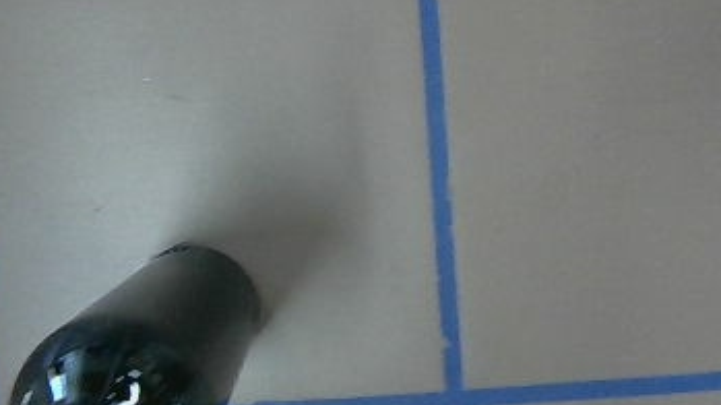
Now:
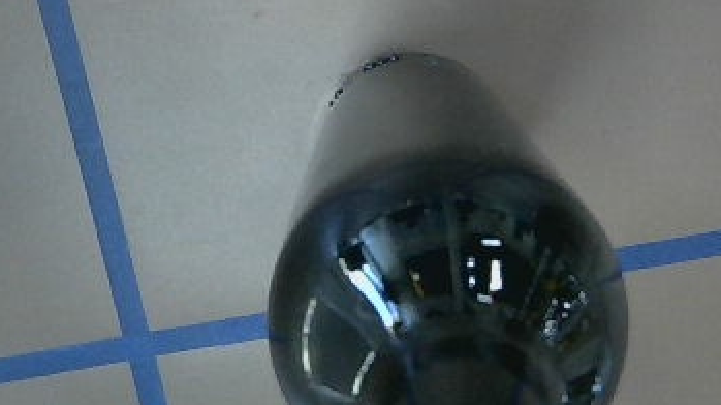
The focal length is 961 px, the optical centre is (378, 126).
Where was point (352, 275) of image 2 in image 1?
[47, 389]
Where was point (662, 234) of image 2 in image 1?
[367, 392]
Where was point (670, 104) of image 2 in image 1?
[375, 300]
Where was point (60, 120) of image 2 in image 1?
out of view
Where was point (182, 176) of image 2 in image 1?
[34, 314]
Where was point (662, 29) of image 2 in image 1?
[371, 248]
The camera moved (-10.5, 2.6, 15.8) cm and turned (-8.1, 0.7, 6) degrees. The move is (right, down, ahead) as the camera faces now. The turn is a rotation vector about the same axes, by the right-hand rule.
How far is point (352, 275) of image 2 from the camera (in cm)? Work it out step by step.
In image 1: (47, 389)
Lens distortion: small
Without the rotation = (47, 389) rotated by (8.1, -0.7, -6) degrees = (66, 281)
Disparity in x = 66 − 352 = -286 px
Pixels from centre = 66 − 378 = -312 px
Depth = (focal length × move right − pixels from centre × move ahead) / disparity = (961 × (-10.5) − (-312) × 15.8) / (-286) = (-10090.5 − (-4929.6)) / (-286) = -5160.9 / (-286) = 18.0 cm
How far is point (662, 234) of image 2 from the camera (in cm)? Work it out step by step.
In image 1: (367, 392)
Lens distortion: small
Without the rotation = (367, 392) rotated by (8.1, -0.7, -6) degrees = (376, 251)
Disparity in x = 376 − 662 = -286 px
Pixels from centre = 376 − 378 = -2 px
Depth = (focal length × move right − pixels from centre × move ahead) / disparity = (961 × (-10.5) − (-2) × 15.8) / (-286) = (-10090.5 − (-31.6)) / (-286) = -10058.9 / (-286) = 35.2 cm
